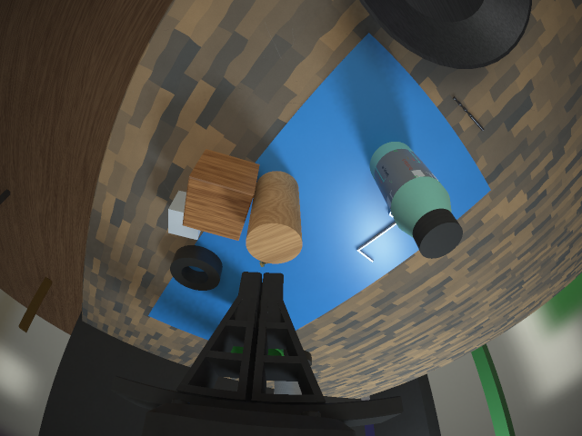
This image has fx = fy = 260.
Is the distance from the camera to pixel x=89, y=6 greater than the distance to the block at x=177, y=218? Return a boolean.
true
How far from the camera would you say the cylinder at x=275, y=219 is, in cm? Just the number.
17.1
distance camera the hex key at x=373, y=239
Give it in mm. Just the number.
270
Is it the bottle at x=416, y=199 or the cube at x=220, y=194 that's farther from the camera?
cube
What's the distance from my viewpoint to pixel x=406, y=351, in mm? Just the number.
497
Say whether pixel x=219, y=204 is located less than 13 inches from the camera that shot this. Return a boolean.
true
